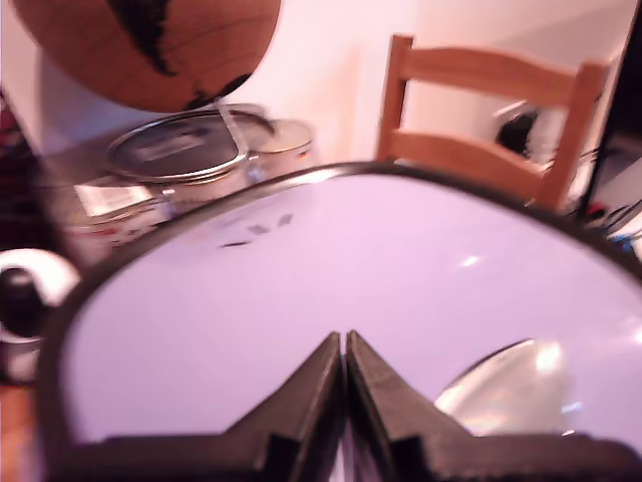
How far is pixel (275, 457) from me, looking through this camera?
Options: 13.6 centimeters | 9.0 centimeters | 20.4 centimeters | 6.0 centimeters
6.0 centimeters
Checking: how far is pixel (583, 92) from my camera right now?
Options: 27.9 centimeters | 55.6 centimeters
55.6 centimeters
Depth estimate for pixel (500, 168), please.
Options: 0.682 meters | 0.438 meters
0.682 meters
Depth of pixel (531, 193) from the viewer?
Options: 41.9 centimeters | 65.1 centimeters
65.1 centimeters
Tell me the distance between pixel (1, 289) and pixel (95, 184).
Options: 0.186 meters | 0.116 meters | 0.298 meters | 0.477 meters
0.186 meters
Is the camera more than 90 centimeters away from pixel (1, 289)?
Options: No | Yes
No
